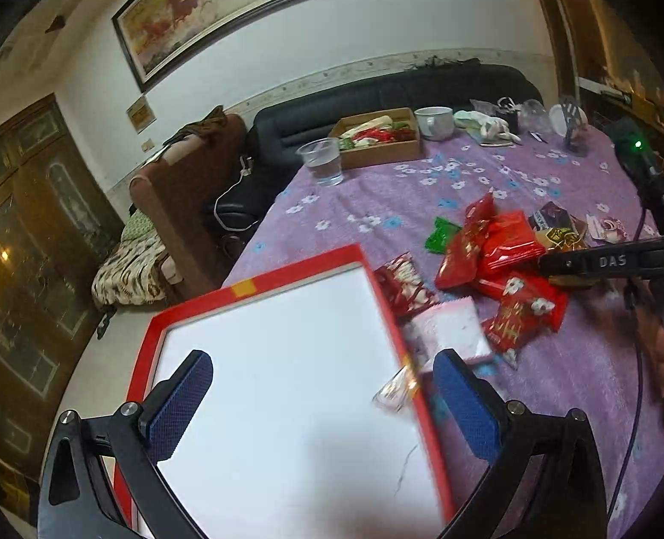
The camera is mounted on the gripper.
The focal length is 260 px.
Can you measure the spot at pixel x=425, y=92 to the spot at pixel x=334, y=467, in m? No need to be exact.
1.60 m or so.
Taking 0.19 m as the threshold, is the spot at pixel x=334, y=467 beyond it from the camera? Answer yes or no.
No
The spot at pixel x=185, y=77 — depth, in m? No need to be exact.
Roughly 1.36 m from the viewpoint.
Let me know whether the spot at pixel x=405, y=476 is farther from the camera than 0.3 m. Answer yes or no.
No
So how far is the spot at pixel x=273, y=329 from the spot at pixel x=185, y=77, in m? No need to be exact.
My estimate is 2.16 m.
Compared with the spot at pixel x=288, y=283, is the spot at pixel x=129, y=170 closer to the camera? Answer yes or no.
No
what's the real distance the spot at pixel x=405, y=476 to the spot at pixel x=129, y=170
Give it in m. No need to be exact.
The distance is about 3.08 m.
Quick one: how much further out is the spot at pixel x=425, y=92 than the spot at pixel x=273, y=329, in m? No need to be exact.
0.92 m behind.
